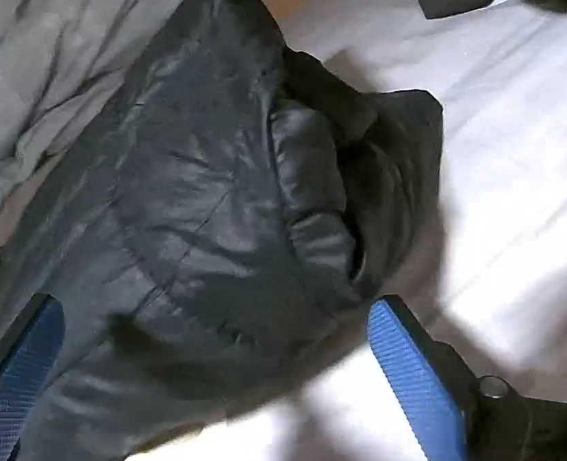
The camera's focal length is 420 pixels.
Q1. Please identify which of pixel [446, 25] and pixel [426, 205] is nearest the camera.
A1. pixel [426, 205]

Q2. Please identify which of pixel [472, 21] and pixel [177, 282] is nearest the camera.
A2. pixel [177, 282]

Q3. Please identify which of pixel [24, 95] and pixel [487, 174] is nearest the camera.
A3. pixel [487, 174]

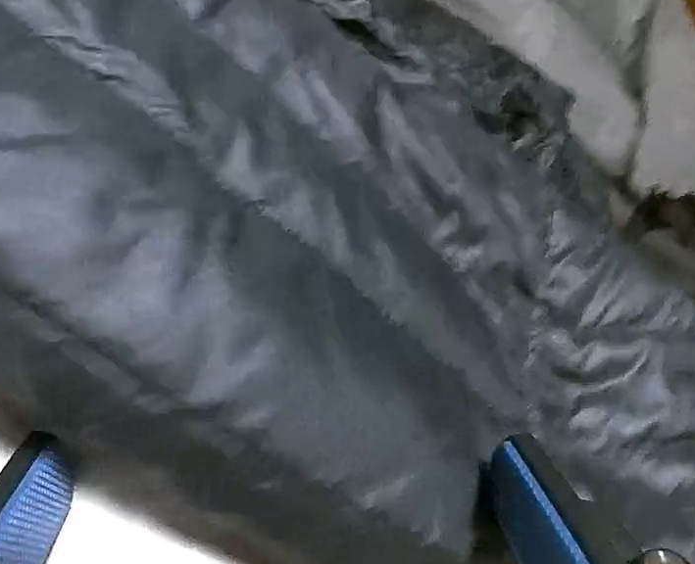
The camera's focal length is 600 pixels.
Q4. Please identify which of pixel [210, 504] and pixel [685, 66] is nearest the camera.
A4. pixel [210, 504]

Q5. Please identify which of pixel [182, 432] and pixel [392, 185] is nearest the camera.
A5. pixel [182, 432]

Q6. Please identify which of pixel [260, 156] and pixel [157, 344] is nearest the camera.
A6. pixel [157, 344]

